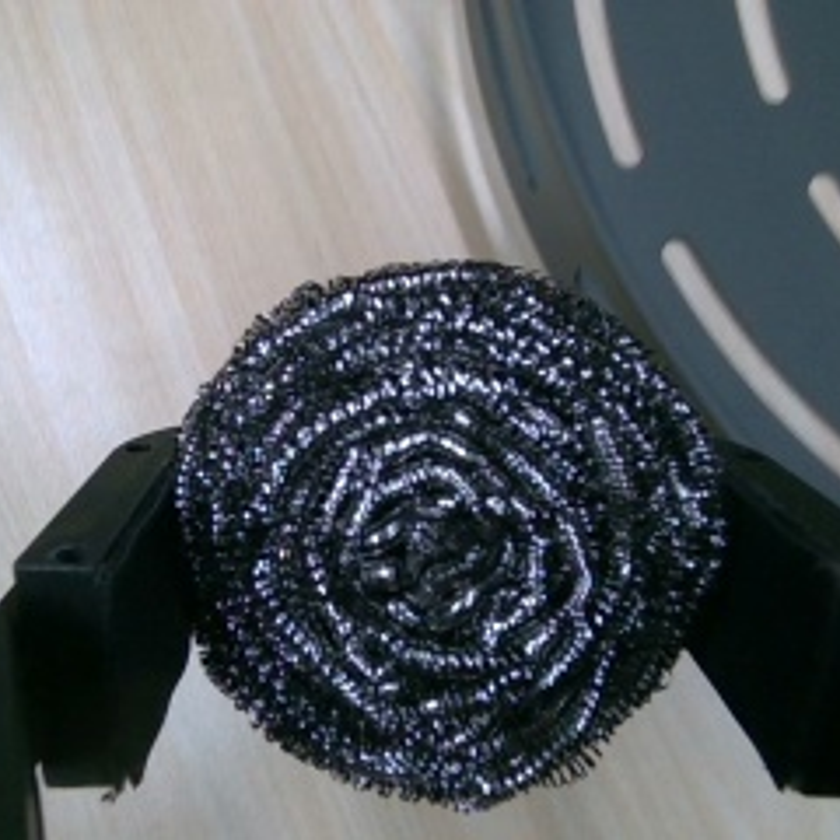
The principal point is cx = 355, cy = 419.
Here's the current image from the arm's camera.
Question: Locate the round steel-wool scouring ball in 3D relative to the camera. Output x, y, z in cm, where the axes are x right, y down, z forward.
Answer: [0.9, 0.4, 7.5]

